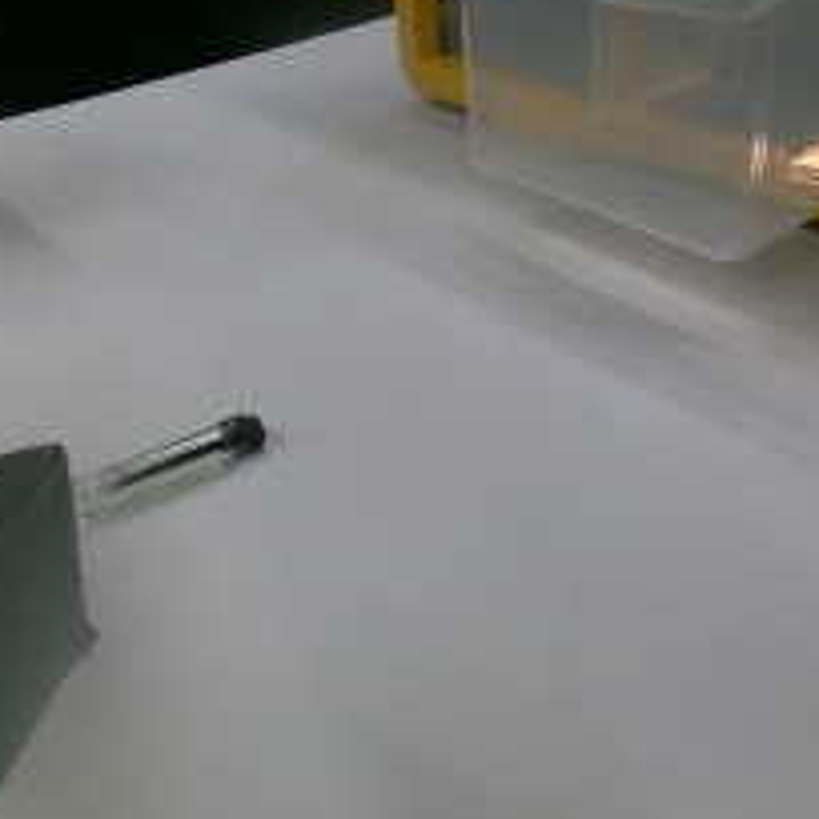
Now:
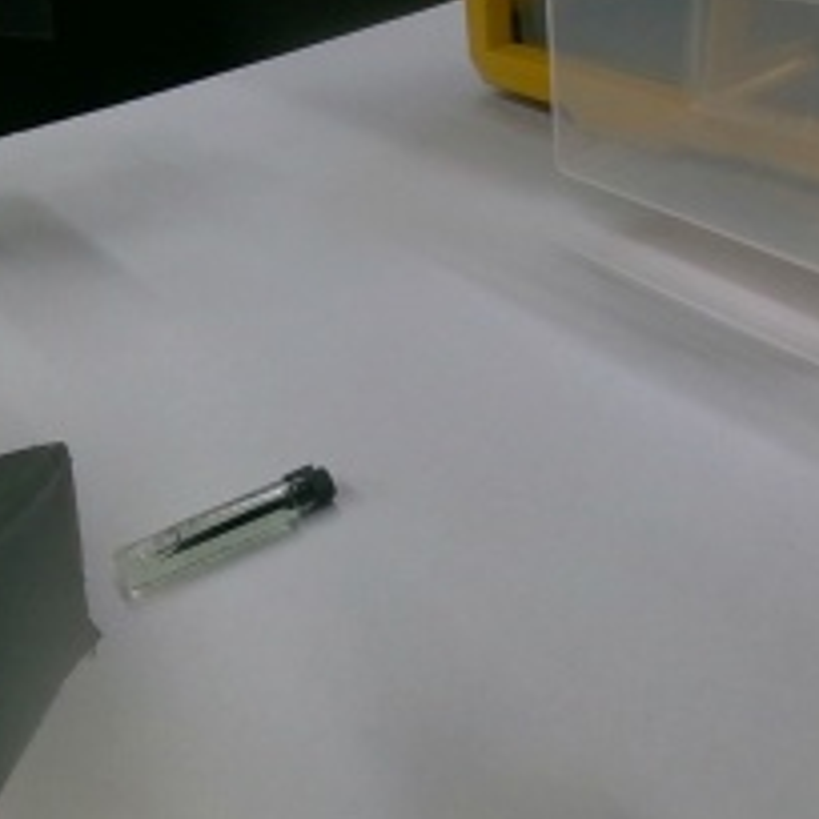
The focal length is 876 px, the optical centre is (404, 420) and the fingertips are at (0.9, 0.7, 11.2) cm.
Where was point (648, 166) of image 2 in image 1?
[557, 164]
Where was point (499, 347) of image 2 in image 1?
[419, 319]
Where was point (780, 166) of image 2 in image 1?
[661, 161]
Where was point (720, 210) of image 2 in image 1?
[614, 201]
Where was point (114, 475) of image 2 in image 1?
[62, 428]
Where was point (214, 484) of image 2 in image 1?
[156, 433]
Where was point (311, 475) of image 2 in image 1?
[243, 422]
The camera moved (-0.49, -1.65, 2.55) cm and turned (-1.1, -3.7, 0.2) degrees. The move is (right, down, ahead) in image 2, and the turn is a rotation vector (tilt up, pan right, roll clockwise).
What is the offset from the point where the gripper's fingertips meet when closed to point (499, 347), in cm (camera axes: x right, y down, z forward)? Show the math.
Same point in image 1: (419, 319)
Lens distortion: small
Without the rotation = (419, 319) rotated by (1.1, 3.7, -0.2) degrees = (475, 301)
Shift in y = 301 − 347 = -46 px
Pixels from centre = 301 − 420 = -119 px
Depth = (focal length × move down − pixels from centre × move ahead) / shift = (876 × (-1.65) − (-119) × 2.55) / (-46) = (-1445.4 − (-303.45)) / (-46) = -1141.95 / (-46) = 24.8 cm
Right of the camera = (x − centre x) × depth / focal length = (499 − 404) × 24.8 / 876 = 2.7 cm
Down from the camera = (y − centre y) × depth / focal length = (347 − 420) × 24.8 / 876 = -2.1 cm
From the fingertips = (right, down, depth) − fingertips = (2.7, -2.1, 24.8) − (0.9, 0.7, 11.2) = (1.8, -2.8, 13.6) cm
Between the fingers? no
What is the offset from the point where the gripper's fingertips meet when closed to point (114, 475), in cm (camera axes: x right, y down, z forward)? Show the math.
Same point in image 1: (62, 428)
Lens distortion: small
Without the rotation = (62, 428) rotated by (1.1, 3.7, -0.2) degrees = (126, 412)
Shift in y = 412 − 475 = -63 px
Pixels from centre = 412 − 420 = -8 px
Depth = (focal length × move down − pixels from centre × move ahead) / shift = (876 × (-1.65) − (-8) × 2.55) / (-63) = (-1445.4 − (-20.4)) / (-63) = -1425 / (-63) = 22.6 cm
Right of the camera = (x − centre x) × depth / focal length = (114 − 404) × 22.6 / 876 = -7.5 cm
Down from the camera = (y − centre y) × depth / focal length = (475 − 420) × 22.6 / 876 = 1.4 cm
From the fingertips = (right, down, depth) − fingertips = (-7.5, 1.4, 22.6) − (0.9, 0.7, 11.2) = (-8.4, 0.7, 11.4) cm
Between the fingers? no
